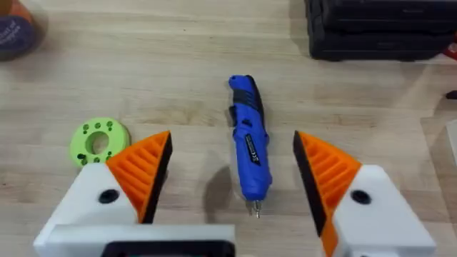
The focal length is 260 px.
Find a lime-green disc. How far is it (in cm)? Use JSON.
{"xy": [101, 126], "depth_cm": 42.1}
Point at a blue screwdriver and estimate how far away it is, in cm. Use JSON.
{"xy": [246, 109], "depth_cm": 41.1}
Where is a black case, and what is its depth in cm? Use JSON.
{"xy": [335, 46], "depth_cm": 43.8}
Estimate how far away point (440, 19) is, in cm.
39.1
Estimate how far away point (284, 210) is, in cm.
39.9
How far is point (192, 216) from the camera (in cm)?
39.7
